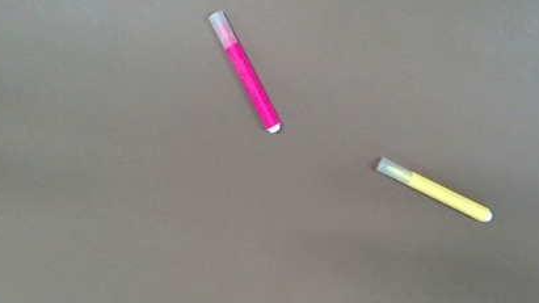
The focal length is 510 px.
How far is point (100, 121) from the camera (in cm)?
53.5
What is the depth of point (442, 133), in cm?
52.6
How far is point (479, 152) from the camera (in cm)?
52.9
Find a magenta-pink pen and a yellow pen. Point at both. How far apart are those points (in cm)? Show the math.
Magenta-pink pen: pixel (239, 59), depth ≈ 50.9 cm
Yellow pen: pixel (390, 168), depth ≈ 52.8 cm
Offset across the image ≈ 19.0 cm
Depth offset = 52.8 − 50.9 = 1.9 cm
Distance = √(offset across the image² + depth offset²) = √(19.0² + 1.9²) = 19.1 cm
